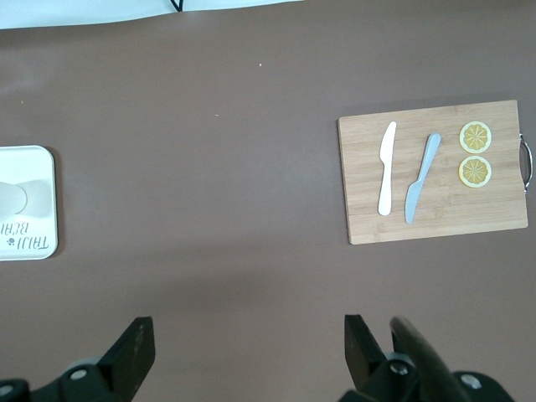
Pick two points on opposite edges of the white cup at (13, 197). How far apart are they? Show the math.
Actual size ≈ 5.9 cm
Edge pixels: (13, 184), (13, 214)
Size in pixels = 214 − 184 = 30 px
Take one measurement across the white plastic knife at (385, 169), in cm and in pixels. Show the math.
Actual size ≈ 16.7 cm
Edge pixels: (383, 215), (388, 125)
Size in pixels = √((388 − 383)² + (215 − 125)²) = 90 px
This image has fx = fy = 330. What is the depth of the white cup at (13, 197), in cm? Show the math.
Depth = focal length × actual size / size in pixels = 330 × 5.9 / 30 = 64.9 cm
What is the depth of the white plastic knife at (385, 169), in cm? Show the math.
Depth = focal length × actual size / size in pixels = 330 × 16.7 / 90 = 61.2 cm
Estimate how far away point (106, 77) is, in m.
0.624
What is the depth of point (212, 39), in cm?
61.9
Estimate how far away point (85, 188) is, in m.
0.627
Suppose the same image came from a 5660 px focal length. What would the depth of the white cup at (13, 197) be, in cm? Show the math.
Depth = focal length × actual size / size in pixels = 5660 × 5.9 / 30 = 1113.1 cm
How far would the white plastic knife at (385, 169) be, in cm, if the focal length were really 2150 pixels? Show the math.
Depth = focal length × actual size / size in pixels = 2150 × 16.7 / 90 = 398.9 cm
